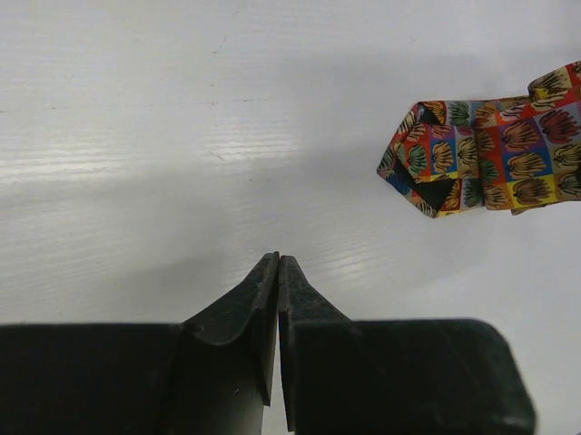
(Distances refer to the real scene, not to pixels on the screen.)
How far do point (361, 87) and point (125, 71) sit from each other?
0.426 ft

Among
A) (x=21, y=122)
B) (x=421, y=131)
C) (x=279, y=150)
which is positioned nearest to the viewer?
(x=21, y=122)

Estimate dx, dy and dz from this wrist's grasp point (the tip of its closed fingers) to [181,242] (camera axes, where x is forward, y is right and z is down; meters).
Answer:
(0.031, -0.051, -0.006)

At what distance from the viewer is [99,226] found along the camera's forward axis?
0.544 ft

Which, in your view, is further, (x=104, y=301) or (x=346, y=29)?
(x=346, y=29)

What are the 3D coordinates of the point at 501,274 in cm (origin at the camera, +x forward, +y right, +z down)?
(27.4, 16.2, 4.0)

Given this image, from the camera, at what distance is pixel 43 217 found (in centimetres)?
15.7

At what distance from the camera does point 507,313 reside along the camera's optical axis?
0.917 ft

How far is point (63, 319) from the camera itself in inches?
6.42

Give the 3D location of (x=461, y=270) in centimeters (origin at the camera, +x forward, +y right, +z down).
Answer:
(25.7, 12.3, 3.5)

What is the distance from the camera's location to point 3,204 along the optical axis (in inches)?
5.95

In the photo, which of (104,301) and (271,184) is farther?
(271,184)

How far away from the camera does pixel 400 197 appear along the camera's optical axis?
0.231 m

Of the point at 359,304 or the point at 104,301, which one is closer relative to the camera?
the point at 104,301

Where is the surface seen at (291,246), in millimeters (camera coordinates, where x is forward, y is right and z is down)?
(204, -1, 14)

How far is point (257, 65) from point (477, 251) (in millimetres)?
202

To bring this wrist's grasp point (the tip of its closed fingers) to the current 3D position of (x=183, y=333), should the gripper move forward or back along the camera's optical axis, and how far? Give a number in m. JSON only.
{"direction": "back", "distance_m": 0.115}

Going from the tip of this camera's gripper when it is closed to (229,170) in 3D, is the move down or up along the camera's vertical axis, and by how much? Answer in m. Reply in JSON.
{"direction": "up", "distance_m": 0.044}

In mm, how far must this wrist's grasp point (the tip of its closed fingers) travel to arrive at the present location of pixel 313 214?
65

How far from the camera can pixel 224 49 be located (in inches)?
7.14

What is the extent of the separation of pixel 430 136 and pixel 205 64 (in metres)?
0.143

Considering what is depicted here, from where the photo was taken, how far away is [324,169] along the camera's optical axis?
0.683 ft

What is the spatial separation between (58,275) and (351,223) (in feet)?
0.512

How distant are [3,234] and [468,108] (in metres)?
0.273

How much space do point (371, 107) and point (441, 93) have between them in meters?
0.057

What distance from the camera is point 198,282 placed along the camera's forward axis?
18.5 cm

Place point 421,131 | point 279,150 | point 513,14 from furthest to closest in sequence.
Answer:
point 513,14 > point 421,131 > point 279,150
